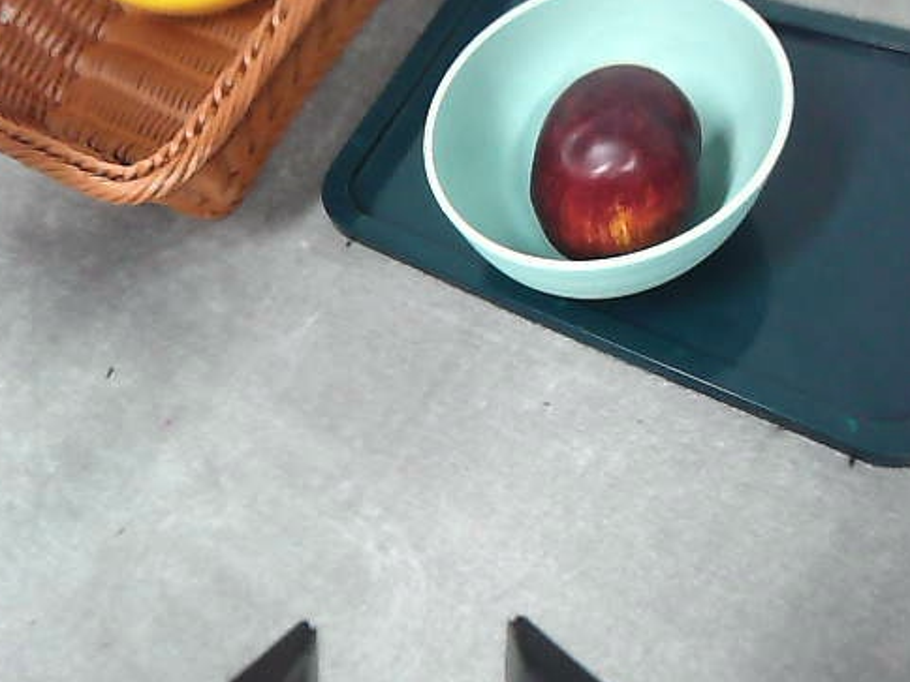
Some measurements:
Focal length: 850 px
If the dark tray at pixel <837, 320> were picked up and set down at the apple, it would have traveled across the image to the left.
Horizontal side of the basket at pixel <136, 108> where the fingertips appear: right
Since the basket at pixel <136, 108> won't move, the teal bowl at pixel <713, 44> must go to the left in the image to meet it.
Considering only the image's vertical axis, the way the dark tray at pixel <837, 320> lies from the teal bowl at pixel <713, 44> is down.
